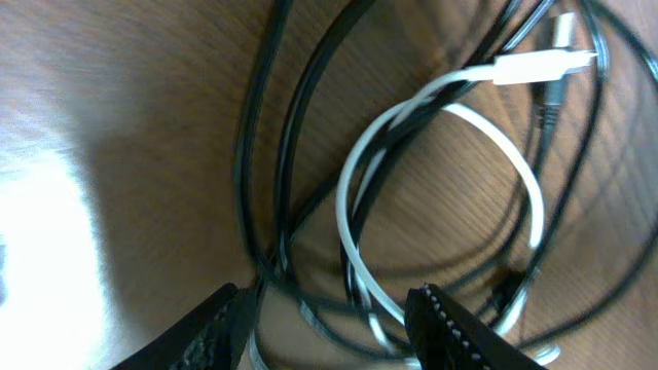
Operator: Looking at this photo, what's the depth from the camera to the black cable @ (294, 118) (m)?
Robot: 0.102
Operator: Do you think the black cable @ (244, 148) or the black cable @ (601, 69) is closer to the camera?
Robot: black cable @ (244, 148)
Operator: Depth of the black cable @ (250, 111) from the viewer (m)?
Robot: 0.097
